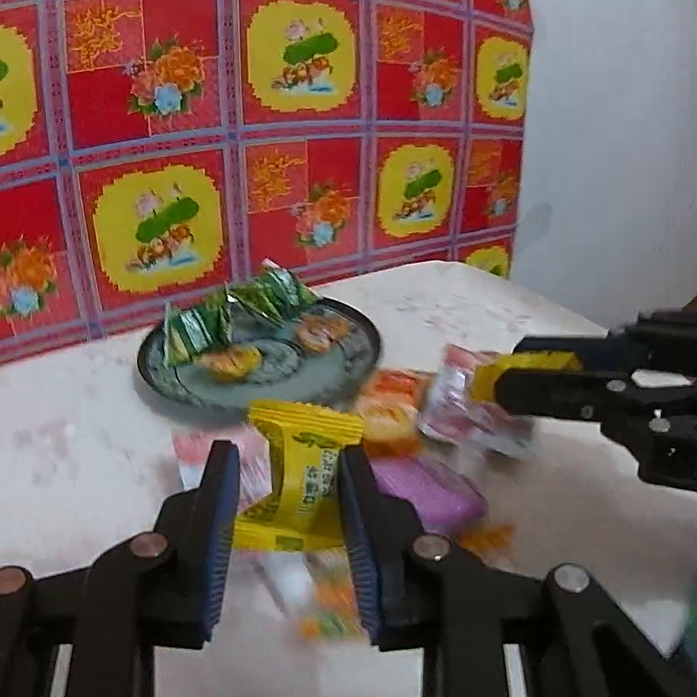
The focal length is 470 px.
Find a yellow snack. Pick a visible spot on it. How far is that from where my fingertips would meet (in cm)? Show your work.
Where the fingertips would meet: at (282, 456), depth ≈ 13.1 cm
Yellow snack: at (296, 519), depth ≈ 11.3 cm
Forward = object depth - fingertip depth = 11.3 - 13.1 = -1.8 cm
Right of the fingertips ≈ 0.4 cm
Down from the fingertips ≈ 1.2 cm
Distance = √(forward² + right² + down²) = √((-1.8)² + 0.4² + 1.2²) = 2.2 cm
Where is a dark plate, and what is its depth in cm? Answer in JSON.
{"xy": [287, 374], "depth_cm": 32.6}
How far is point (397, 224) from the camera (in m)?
0.513
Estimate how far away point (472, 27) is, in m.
0.433
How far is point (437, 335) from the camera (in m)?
0.367
